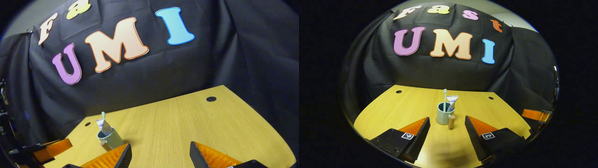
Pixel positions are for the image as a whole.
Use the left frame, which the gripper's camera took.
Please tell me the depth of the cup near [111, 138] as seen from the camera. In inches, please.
about 14 in
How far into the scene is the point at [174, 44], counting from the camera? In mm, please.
about 631 mm
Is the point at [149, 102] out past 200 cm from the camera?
no
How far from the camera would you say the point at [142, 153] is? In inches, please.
about 12 in
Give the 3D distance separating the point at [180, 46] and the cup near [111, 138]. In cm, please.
about 63 cm
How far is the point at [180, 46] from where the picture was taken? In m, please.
about 0.63 m
